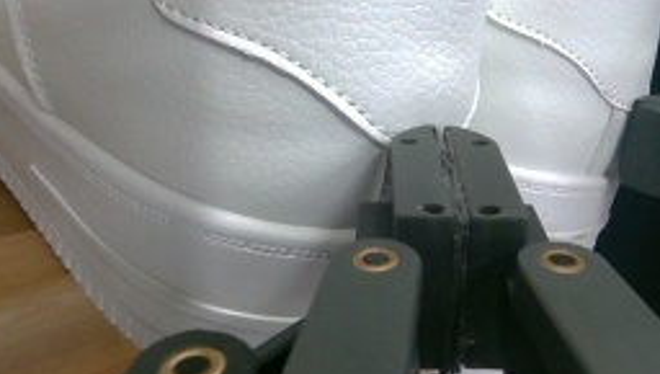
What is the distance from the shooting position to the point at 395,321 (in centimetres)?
6.4

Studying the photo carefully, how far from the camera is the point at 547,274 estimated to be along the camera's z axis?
0.229 ft

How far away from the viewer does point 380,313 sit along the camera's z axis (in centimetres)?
6.6

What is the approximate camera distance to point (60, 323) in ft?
1.18

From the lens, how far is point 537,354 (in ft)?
0.23

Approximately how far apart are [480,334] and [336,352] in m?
0.04

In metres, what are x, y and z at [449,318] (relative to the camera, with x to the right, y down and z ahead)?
(0.019, 0.021, 0.087)

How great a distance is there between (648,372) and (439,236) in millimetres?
38

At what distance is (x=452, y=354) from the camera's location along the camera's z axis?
89mm

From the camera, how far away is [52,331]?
35.3 centimetres

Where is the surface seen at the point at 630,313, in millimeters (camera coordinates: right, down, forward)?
(35, 15, 62)

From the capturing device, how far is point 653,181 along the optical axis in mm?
155

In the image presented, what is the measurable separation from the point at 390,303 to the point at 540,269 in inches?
0.82

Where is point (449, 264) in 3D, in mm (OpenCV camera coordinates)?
(19, 12, 86)

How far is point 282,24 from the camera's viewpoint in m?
0.11

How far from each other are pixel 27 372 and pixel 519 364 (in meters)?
0.32
